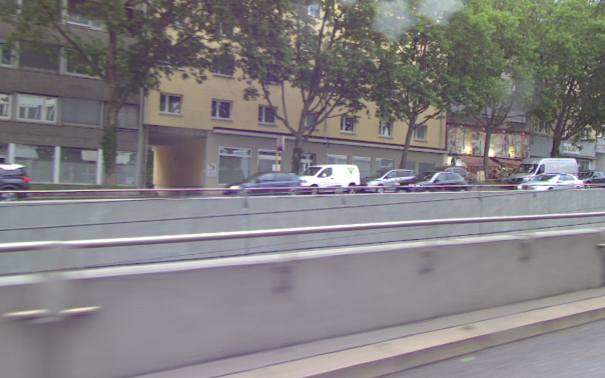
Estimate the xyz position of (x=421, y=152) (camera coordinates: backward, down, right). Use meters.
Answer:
(-48.35, -3.15, 10.55)

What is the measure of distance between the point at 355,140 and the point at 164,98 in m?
16.3

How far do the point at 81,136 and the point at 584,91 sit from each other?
146 feet

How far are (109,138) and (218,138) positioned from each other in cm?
1044

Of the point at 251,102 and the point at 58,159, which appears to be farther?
the point at 251,102

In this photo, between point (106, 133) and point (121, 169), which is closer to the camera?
point (106, 133)

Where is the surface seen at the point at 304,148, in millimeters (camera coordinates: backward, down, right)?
(-41965, -3047, 124)

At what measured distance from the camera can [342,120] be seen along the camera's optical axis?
43718mm

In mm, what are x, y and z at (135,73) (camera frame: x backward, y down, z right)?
(-26079, -5559, -8411)

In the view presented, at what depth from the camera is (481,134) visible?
52.5 m

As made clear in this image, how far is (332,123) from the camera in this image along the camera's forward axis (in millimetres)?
42799

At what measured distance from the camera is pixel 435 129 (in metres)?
49.1

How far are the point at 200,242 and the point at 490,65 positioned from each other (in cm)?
3377

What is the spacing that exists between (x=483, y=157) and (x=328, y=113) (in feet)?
45.6

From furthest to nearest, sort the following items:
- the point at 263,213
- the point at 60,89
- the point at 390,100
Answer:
the point at 390,100
the point at 60,89
the point at 263,213

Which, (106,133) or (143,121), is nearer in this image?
(106,133)

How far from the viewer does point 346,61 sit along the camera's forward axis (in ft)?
108

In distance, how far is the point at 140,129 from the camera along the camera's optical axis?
34552mm

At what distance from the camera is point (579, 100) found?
45143 millimetres

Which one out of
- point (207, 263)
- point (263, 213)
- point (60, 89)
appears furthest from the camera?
point (60, 89)

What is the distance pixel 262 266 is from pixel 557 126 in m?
42.3

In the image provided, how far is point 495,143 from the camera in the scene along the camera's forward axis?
176 feet

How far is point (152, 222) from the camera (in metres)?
12.9
